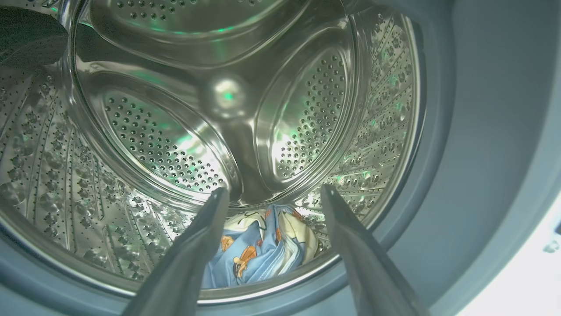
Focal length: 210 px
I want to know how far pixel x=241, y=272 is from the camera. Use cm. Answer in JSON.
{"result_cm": 26.9}
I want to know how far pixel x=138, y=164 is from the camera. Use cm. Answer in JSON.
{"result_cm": 41.5}
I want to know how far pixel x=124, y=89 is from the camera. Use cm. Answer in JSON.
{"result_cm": 35.5}
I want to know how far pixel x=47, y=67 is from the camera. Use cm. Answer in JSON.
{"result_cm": 28.2}
